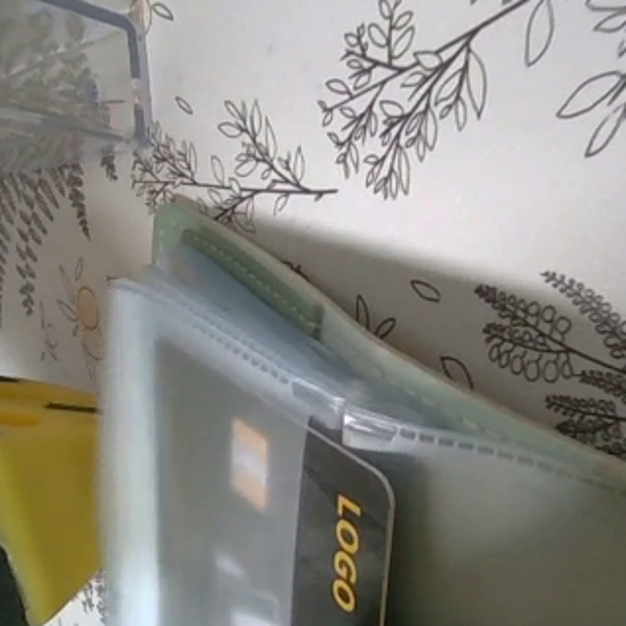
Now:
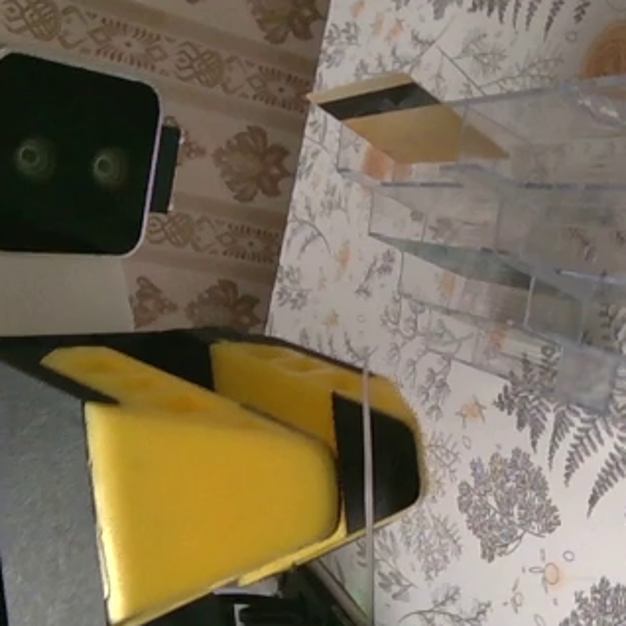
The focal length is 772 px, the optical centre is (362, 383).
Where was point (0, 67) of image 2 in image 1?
moved
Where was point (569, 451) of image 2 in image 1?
out of view
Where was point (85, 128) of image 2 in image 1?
moved
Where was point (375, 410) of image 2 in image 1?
moved
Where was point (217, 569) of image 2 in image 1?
moved
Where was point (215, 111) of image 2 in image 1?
out of view
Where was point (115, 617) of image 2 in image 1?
moved
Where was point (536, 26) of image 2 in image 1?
out of view
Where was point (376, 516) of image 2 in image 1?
moved
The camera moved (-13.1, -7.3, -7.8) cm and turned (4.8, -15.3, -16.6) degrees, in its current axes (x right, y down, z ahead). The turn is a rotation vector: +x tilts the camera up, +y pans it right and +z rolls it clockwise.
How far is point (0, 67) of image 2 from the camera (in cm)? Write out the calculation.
Same point in image 1: it moved, so can't triangulate
Depth ≈ 15.4 cm
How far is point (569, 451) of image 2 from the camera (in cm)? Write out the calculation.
Same point in image 1: out of view, so can't triangulate
Depth ≈ 33.4 cm
